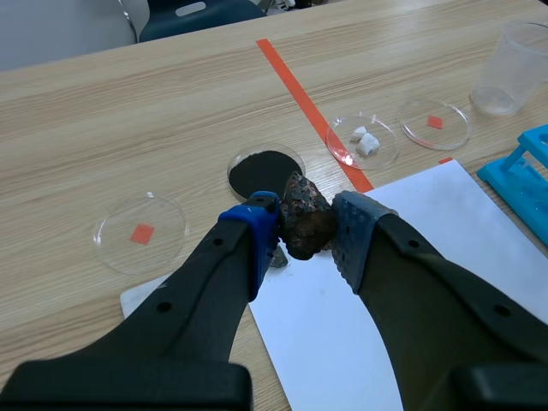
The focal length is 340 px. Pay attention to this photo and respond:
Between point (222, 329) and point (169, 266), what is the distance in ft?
0.793

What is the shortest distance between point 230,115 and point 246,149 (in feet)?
0.216

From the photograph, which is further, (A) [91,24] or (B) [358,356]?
(A) [91,24]

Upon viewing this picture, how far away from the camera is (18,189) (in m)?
0.365

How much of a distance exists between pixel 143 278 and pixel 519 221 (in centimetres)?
39.4

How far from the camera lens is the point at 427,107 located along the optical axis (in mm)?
457

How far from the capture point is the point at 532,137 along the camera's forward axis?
0.328 m

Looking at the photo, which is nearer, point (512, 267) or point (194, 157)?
point (512, 267)

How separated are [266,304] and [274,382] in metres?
0.064

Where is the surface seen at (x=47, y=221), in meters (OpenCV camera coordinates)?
(-0.237, 0.010, 0.345)

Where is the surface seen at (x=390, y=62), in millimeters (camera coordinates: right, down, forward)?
(174, -229, 512)

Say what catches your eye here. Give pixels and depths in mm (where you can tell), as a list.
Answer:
- white paper [428, 223]: 357 mm
- dark reddish-brown mineral [301, 205]
- small grey mineral [279, 257]

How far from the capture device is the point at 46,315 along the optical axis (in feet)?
0.964

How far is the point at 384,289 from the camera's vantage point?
0.350 feet

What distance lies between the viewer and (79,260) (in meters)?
0.323

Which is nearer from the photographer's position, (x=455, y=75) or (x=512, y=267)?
(x=512, y=267)

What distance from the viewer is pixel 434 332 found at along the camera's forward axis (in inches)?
3.33

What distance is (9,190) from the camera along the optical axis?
36.4 centimetres
